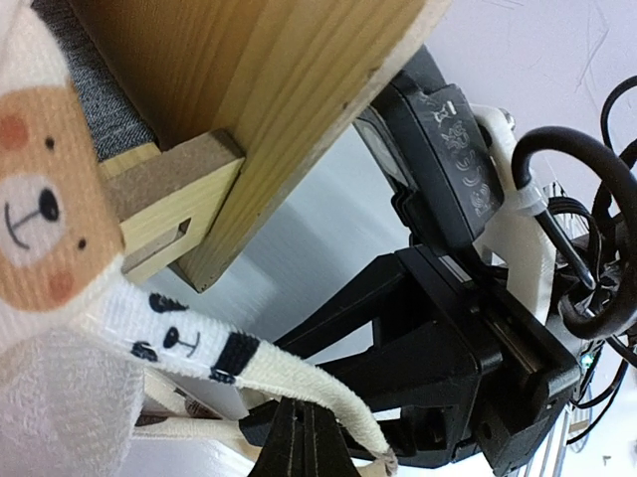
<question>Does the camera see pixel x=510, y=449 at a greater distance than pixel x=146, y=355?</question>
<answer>Yes</answer>
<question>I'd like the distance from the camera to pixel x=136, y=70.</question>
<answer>8.4 cm</answer>
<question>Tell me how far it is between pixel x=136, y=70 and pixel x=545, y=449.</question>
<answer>36.9 cm</answer>
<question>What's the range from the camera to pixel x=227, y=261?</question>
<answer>11.8 cm</answer>
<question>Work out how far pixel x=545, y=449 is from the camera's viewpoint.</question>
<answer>20.2 cm</answer>
